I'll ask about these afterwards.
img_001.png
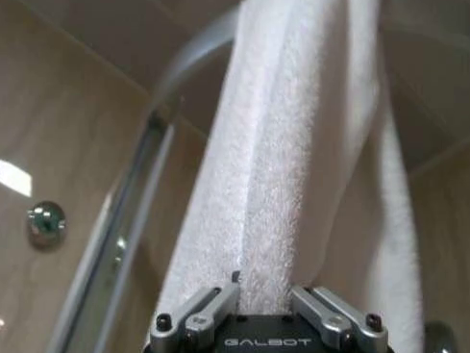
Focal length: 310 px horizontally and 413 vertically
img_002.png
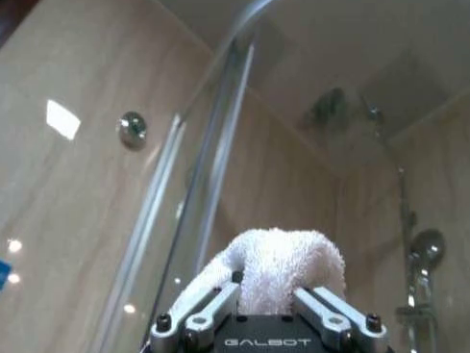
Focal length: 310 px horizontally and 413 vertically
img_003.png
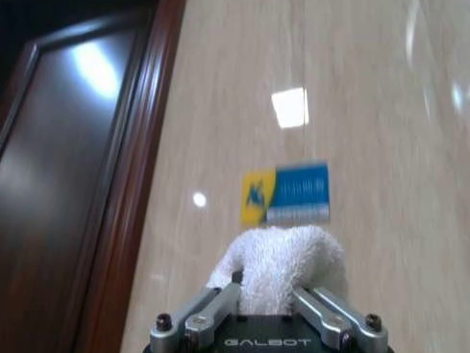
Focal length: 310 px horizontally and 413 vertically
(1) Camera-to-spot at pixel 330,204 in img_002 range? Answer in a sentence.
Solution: That's 1493 mm.
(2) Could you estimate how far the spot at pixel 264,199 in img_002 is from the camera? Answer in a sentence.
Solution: I'd estimate 1284 mm.
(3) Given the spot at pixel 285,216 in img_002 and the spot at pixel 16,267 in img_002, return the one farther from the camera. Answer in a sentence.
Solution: My answer is the spot at pixel 285,216 in img_002.
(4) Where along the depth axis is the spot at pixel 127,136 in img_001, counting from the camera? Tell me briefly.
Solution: Approximately 1031 mm.
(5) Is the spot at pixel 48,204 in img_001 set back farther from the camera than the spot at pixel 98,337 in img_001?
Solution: yes
